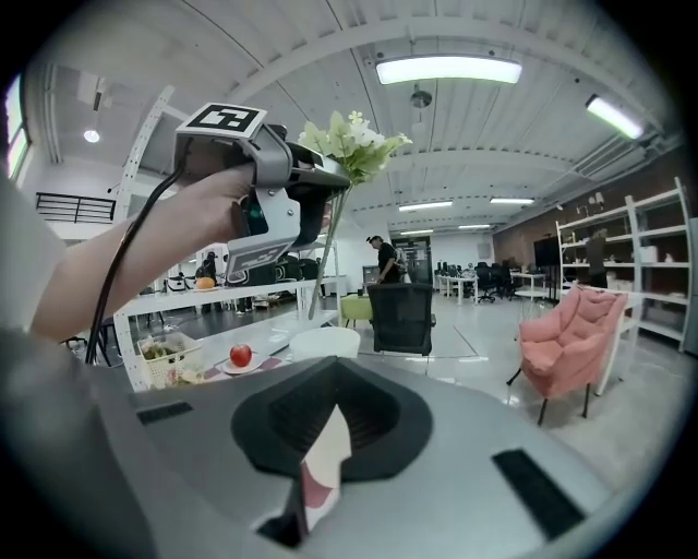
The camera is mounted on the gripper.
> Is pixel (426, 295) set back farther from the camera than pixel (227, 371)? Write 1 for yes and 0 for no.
1
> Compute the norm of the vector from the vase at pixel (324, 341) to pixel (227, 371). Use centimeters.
About 52.9 centimetres.
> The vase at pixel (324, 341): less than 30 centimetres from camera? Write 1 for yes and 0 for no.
1
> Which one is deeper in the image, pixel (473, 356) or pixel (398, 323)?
That would be pixel (473, 356).
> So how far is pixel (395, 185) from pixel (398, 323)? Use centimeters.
About 307.5 centimetres.
